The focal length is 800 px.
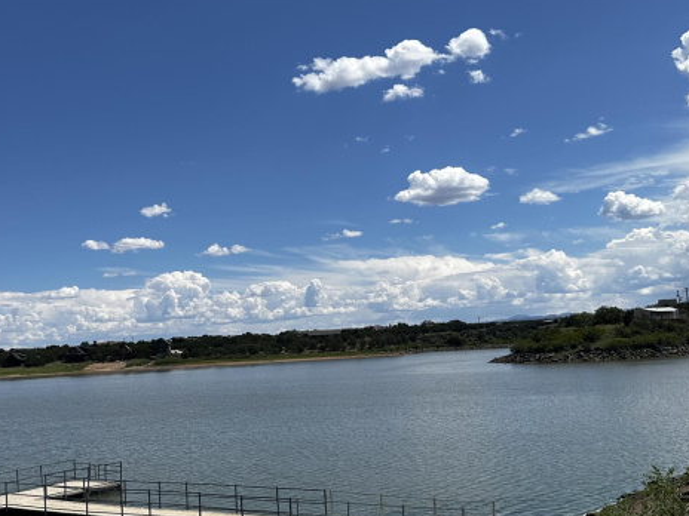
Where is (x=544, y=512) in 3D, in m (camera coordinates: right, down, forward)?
(8.30, 10.87, 34.89)

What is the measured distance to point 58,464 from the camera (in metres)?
51.4

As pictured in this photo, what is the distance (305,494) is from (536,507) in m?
11.0

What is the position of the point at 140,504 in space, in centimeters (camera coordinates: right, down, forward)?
(-1002, 1223, 3765)

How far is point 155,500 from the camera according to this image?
40.2 metres

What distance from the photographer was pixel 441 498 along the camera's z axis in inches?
1484

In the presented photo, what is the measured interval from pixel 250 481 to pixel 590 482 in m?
17.4

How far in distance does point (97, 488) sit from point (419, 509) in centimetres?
1926

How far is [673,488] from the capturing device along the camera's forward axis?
12.1 m

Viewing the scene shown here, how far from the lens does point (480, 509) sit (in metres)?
35.4

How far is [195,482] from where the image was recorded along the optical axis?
43.6 meters

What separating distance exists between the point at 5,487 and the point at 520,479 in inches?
1153

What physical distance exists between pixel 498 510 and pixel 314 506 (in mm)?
8277

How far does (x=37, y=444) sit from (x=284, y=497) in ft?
119

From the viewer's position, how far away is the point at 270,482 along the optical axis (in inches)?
1688

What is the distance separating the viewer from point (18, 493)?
4048cm

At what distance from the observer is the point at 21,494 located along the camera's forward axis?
41.3 m

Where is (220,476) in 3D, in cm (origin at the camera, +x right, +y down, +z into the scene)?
(-723, 1283, 4527)
